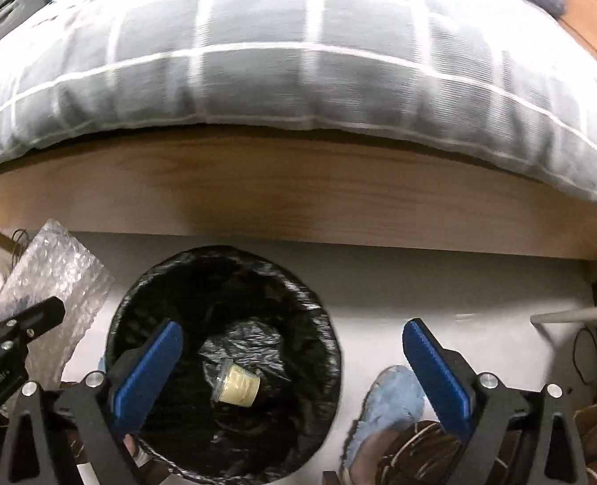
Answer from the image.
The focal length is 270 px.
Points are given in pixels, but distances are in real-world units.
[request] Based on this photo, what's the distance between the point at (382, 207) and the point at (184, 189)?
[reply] About 17.0 cm.
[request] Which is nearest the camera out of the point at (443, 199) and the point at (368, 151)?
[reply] The point at (368, 151).
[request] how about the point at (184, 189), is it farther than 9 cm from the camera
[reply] Yes.
